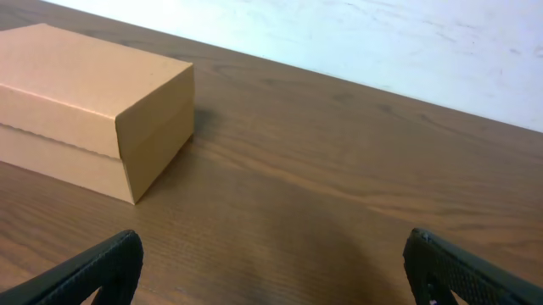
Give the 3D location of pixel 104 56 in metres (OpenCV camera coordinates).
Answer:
(-0.169, -0.098, 0.281)

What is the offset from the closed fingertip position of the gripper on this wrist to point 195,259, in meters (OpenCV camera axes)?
(-0.064, 0.061, 0.147)

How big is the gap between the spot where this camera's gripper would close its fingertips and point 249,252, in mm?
172

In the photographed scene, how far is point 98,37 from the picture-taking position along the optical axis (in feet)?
1.800

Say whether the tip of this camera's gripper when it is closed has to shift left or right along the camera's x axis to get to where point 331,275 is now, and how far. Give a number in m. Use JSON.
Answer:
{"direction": "right", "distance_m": 0.057}

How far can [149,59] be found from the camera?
29.5 centimetres

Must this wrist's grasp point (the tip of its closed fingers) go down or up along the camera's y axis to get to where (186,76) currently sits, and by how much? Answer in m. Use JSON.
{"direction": "up", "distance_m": 0.116}

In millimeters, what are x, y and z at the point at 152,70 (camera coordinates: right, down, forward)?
(-117, -81, 276)

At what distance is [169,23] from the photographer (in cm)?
61.6

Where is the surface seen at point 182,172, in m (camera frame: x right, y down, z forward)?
(-0.099, 0.024, 0.316)

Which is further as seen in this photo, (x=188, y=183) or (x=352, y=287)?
(x=188, y=183)

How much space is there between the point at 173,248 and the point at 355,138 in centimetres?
30.4

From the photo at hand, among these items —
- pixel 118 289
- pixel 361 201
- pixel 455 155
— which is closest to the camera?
pixel 118 289

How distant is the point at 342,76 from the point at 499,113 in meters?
0.320

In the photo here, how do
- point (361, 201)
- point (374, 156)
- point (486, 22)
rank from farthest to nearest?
point (486, 22), point (374, 156), point (361, 201)

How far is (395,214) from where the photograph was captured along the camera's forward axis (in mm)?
320

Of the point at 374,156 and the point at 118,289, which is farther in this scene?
the point at 374,156

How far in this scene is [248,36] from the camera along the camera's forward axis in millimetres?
586

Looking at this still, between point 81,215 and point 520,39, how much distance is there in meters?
0.694

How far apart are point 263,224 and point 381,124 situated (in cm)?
29.8

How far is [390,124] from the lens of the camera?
477 millimetres

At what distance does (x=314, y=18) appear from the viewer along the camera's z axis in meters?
0.530

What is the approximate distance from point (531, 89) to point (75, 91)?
0.712 metres

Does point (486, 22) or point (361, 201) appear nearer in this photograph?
point (361, 201)

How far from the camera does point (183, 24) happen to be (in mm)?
609

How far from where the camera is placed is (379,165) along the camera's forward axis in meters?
0.385

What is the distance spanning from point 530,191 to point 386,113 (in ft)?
0.771
